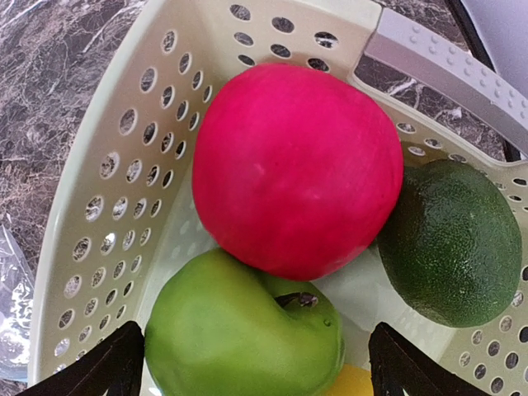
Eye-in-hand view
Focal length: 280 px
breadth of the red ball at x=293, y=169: 66mm
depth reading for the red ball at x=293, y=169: 74mm
